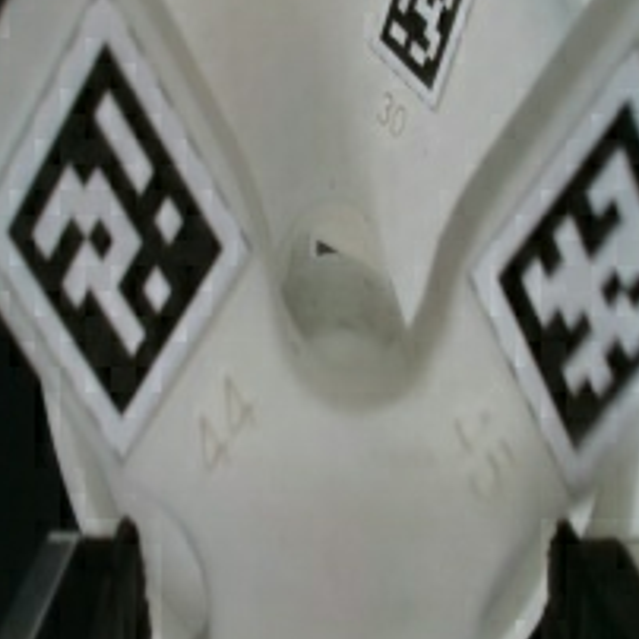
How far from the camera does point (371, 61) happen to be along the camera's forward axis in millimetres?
169

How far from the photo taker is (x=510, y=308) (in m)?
0.066

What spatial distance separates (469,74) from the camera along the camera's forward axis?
0.169m

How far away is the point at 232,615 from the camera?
0.071 meters

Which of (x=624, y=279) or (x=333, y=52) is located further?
(x=333, y=52)

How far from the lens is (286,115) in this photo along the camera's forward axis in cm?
17.2

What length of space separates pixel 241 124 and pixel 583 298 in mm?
129

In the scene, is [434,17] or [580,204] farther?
[434,17]

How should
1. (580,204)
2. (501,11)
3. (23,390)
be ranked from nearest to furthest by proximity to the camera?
(580,204), (501,11), (23,390)

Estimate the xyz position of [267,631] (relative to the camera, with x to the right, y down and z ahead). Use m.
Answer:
(-0.008, 0.026, 0.073)

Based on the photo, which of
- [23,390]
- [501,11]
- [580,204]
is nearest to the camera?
[580,204]

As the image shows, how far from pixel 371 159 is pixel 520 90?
5.1 cm

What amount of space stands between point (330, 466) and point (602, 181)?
1.56 inches

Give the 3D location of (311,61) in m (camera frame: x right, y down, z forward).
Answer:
(-0.003, -0.049, 0.169)

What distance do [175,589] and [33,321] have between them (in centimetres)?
15.1

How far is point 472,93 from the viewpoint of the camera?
17.0cm

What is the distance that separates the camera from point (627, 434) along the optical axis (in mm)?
68

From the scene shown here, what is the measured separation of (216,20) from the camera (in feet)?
0.546

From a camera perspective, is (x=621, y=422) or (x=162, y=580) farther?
(x=162, y=580)

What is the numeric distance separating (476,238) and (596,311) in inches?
0.66

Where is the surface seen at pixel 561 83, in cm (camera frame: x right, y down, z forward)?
(3.1, -1.7, 6.5)

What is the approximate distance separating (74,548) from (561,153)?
7.5 centimetres

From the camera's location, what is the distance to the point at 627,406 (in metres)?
0.067
